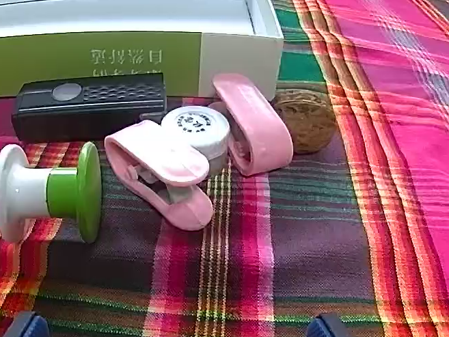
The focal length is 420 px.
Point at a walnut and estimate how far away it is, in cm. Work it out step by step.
Location: (304, 119)
Endpoints: (294, 88), (323, 148)
Apparent span = √((323 - 294)² + (148 - 88)²) = 67 px
Real span ≈ 2.8 cm
Distance from the camera = focal length × real span / apparent span = 420 × 2.8 / 67 = 17.6 cm
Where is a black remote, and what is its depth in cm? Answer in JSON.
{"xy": [89, 109], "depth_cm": 16.5}
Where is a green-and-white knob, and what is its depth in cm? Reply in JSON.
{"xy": [48, 194], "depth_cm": 12.7}
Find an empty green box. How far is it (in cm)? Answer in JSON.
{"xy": [68, 54], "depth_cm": 18.2}
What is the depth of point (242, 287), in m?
0.132
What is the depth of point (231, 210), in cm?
15.3
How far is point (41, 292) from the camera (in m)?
0.130
